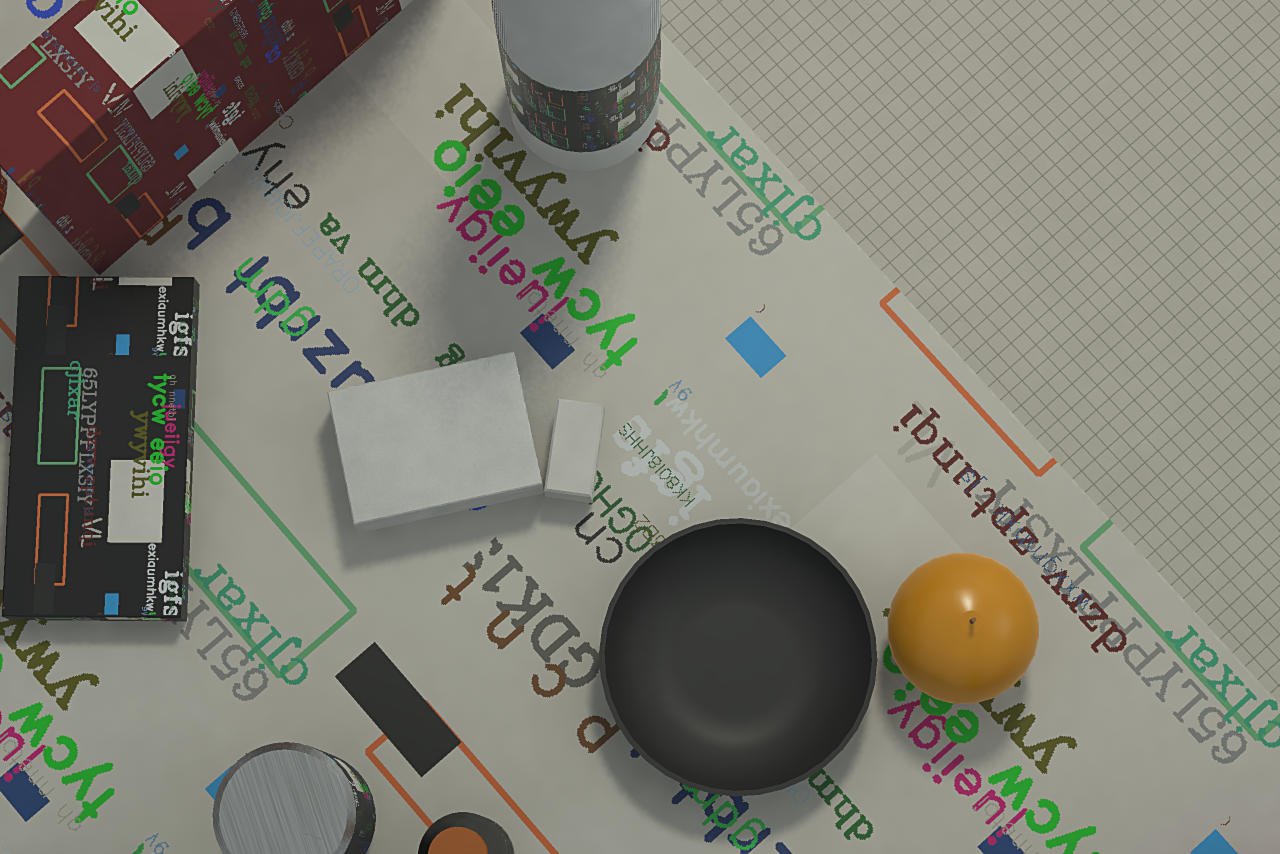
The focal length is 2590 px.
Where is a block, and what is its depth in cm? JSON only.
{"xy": [574, 450], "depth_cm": 144.9}
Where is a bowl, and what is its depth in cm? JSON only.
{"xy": [738, 657], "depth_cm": 145.0}
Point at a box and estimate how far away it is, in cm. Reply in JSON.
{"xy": [101, 449], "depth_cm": 145.3}
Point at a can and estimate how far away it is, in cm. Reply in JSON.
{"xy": [293, 804], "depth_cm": 133.1}
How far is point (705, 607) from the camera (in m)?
1.455
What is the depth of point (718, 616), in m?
1.454
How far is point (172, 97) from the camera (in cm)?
135.8
